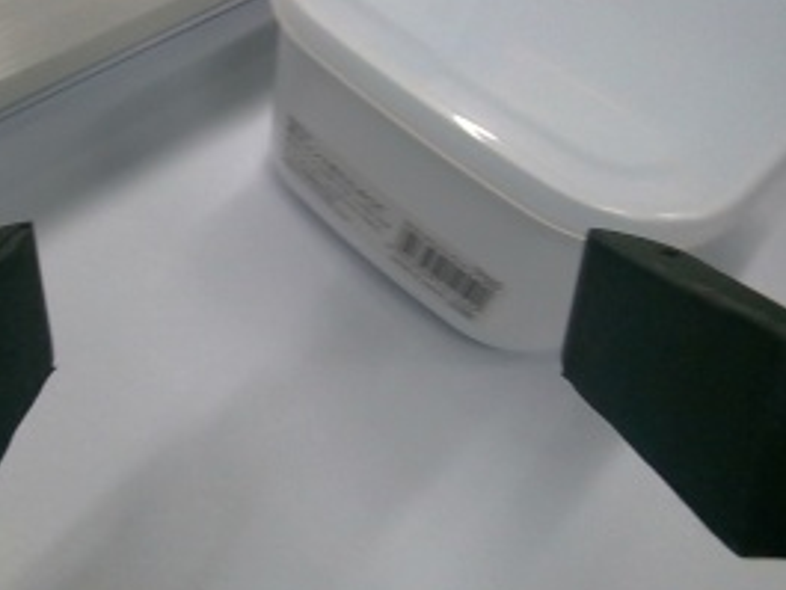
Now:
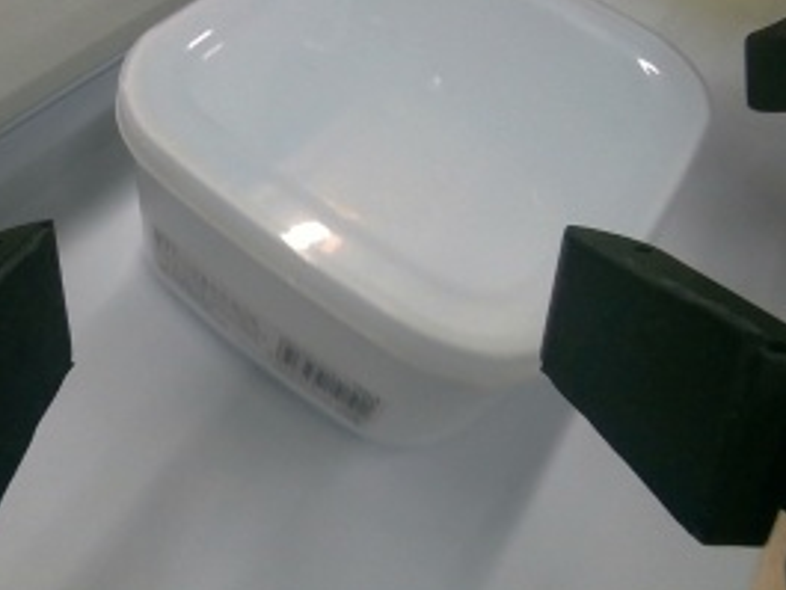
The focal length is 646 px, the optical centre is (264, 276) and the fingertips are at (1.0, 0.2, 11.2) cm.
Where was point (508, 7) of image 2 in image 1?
out of view
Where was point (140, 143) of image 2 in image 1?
[291, 15]
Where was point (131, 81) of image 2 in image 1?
out of view
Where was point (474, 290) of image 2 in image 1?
[615, 162]
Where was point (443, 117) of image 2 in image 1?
[585, 26]
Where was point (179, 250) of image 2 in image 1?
[312, 136]
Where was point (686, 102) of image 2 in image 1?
out of view
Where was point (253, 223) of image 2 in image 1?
[398, 86]
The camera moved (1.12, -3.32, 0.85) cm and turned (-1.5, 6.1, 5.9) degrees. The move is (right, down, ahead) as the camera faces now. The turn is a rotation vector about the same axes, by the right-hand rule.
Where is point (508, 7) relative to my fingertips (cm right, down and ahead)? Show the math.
Match in image 1: out of view, so can't triangulate
Depth by eye ~ 16.8 cm
Right of the camera = (x - centre x) * depth / focal length = (508 - 264) * 16.8 / 646 = 6.3 cm
Down from the camera = (y - centre y) * depth / focal length = (7 - 276) * 16.8 / 646 = -7.0 cm
From the fingertips = (right, down, depth) - fingertips = (6.3, -7.0, 16.8) - (1.0, 0.2, 11.2) = (5.3, -7.2, 5.6) cm
Between the fingers? no
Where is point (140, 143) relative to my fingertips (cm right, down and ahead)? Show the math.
Match in image 1: (291, 15)
Lens distortion: small
Corrected for the turn = (291, 15) rotated by (1.5, -6.1, -5.9) degrees = (194, -4)
Shift in y = -4 - 143 = -147 px
Pixels from centre = -4 - 276 = -280 px
Depth = (focal length * move down - pixels from centre * move ahead) / shift = (646 * (-3.32) - (-280) * 0.85) / (-147) = (-2144.72 - (-238)) / (-147) = -1906.72 / (-147) = 13.0 cm
Right of the camera = (x - centre x) * depth / focal length = (140 - 264) * 13.0 / 646 = -2.5 cm
Down from the camera = (y - centre y) * depth / focal length = (143 - 276) * 13.0 / 646 = -2.7 cm
From the fingertips = (right, down, depth) - fingertips = (-2.5, -2.7, 13.0) - (1.0, 0.2, 11.2) = (-3.5, -2.9, 1.8) cm
Between the fingers? no
